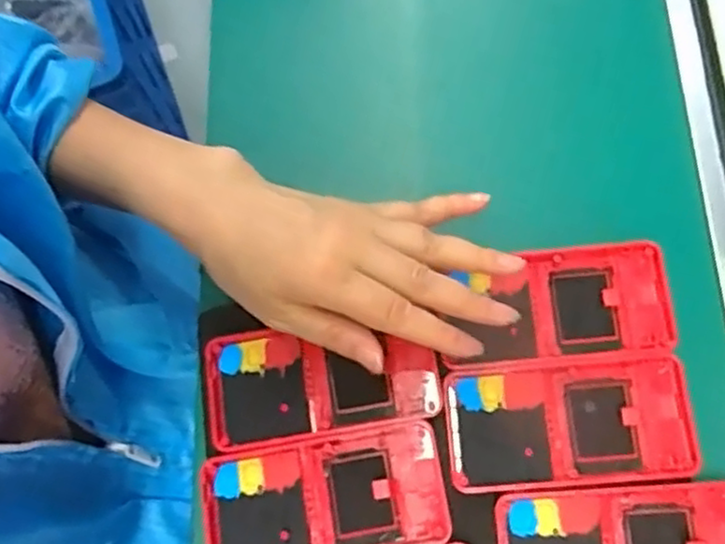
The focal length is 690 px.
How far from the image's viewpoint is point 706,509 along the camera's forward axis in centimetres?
33.2

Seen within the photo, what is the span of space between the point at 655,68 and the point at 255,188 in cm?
32.5

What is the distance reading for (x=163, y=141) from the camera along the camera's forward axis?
0.387 meters

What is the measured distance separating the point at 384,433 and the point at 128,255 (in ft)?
0.741

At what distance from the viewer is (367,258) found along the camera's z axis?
1.086ft

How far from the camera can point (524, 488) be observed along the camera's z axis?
13.37 inches

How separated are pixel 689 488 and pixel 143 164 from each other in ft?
1.063

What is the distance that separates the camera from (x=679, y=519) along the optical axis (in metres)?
0.336

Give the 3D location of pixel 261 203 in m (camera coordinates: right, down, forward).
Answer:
(-0.051, -0.034, 0.352)

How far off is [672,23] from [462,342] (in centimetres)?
29.5

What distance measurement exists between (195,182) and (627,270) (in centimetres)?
23.7

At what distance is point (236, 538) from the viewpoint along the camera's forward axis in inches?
13.87

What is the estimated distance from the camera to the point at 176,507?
41.3cm

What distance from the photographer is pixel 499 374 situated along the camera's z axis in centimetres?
36.1

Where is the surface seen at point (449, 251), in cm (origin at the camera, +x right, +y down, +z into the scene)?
(4.4, -1.0, 34.6)

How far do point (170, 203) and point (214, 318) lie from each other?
7.4 centimetres

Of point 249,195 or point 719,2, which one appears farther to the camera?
point 719,2

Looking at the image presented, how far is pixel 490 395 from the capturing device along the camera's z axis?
0.358 metres

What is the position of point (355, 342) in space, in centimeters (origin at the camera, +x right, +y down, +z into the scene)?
(-0.3, 3.4, 33.3)

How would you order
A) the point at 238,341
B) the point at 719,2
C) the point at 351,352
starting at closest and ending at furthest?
the point at 351,352, the point at 238,341, the point at 719,2

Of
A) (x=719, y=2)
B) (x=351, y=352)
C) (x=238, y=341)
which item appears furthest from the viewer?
(x=719, y=2)

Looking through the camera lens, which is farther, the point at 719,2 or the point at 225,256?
the point at 719,2

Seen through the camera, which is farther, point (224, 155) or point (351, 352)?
point (224, 155)
